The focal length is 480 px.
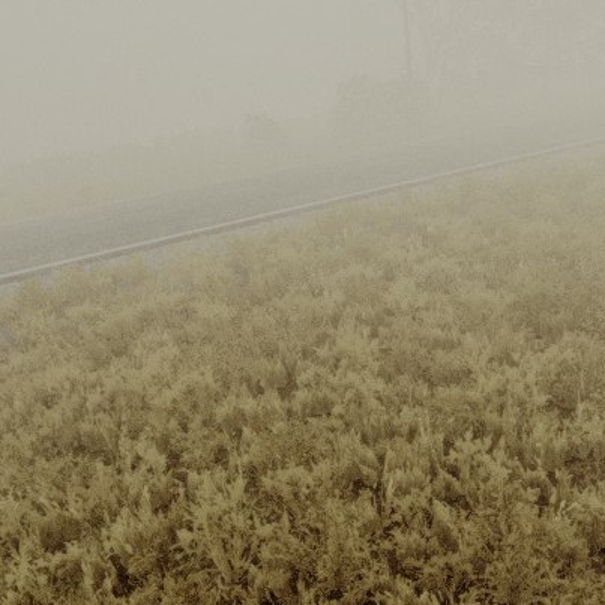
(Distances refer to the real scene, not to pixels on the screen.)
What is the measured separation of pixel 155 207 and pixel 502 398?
12.7 m

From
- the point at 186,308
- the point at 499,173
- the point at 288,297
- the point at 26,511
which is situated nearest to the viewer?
the point at 26,511

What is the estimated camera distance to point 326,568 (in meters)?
2.91

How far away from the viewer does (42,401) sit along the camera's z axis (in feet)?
17.7

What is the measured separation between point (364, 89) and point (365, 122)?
2.06 meters

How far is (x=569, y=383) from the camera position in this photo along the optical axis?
426 cm

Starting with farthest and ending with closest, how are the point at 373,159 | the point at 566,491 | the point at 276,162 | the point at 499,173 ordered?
the point at 276,162, the point at 373,159, the point at 499,173, the point at 566,491

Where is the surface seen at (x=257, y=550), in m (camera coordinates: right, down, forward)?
(-0.32, 1.78, 3.44)

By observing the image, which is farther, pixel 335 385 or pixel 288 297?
pixel 288 297

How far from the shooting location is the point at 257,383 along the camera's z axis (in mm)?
5397

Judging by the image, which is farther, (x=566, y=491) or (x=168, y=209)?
(x=168, y=209)

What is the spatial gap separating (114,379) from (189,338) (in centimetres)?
168

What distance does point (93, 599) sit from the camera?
288cm

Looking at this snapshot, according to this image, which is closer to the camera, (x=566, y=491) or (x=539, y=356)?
(x=566, y=491)

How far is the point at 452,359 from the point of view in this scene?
16.0 ft

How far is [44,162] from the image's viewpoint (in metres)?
27.4

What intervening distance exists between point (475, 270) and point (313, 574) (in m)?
5.35

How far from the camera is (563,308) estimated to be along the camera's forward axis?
5.19 meters

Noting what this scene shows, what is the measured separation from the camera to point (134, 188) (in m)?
19.9

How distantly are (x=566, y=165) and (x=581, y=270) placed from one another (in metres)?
6.81
